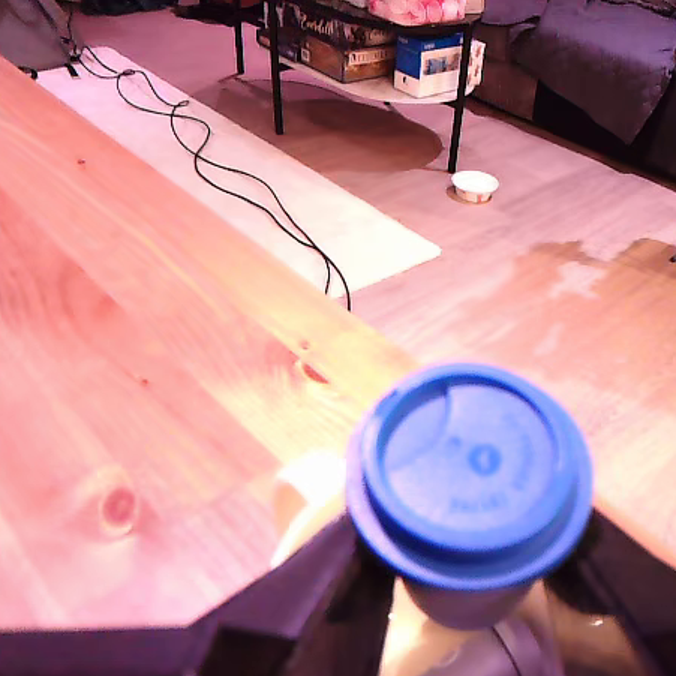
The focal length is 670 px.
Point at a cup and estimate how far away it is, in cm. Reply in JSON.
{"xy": [471, 466], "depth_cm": 9.5}
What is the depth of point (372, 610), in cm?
10.2
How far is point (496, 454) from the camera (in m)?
0.097
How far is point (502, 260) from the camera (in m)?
1.776
